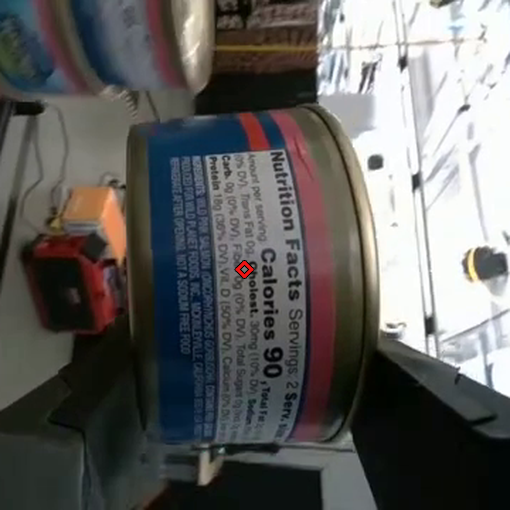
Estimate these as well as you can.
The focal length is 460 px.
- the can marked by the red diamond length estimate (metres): 0.070
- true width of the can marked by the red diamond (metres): 0.045
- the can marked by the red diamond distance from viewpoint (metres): 0.082
